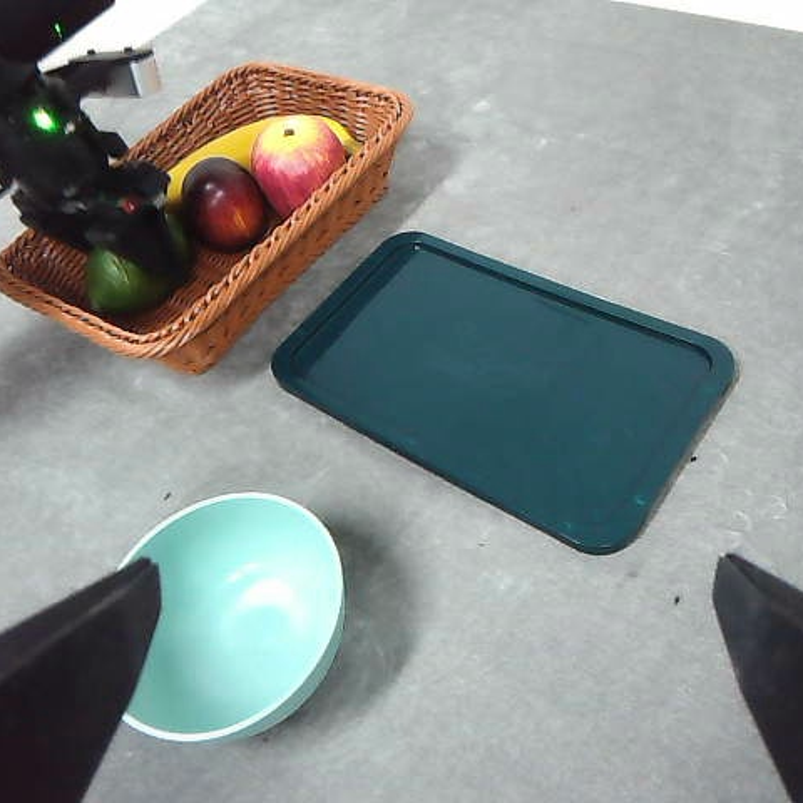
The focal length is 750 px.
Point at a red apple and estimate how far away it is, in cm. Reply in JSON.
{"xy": [298, 151], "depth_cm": 52.2}
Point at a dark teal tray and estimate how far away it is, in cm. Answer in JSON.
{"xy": [551, 400], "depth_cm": 45.9}
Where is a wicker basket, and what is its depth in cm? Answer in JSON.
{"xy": [191, 330], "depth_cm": 46.1}
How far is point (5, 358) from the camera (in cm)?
56.0
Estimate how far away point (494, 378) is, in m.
0.477
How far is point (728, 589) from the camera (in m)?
0.117
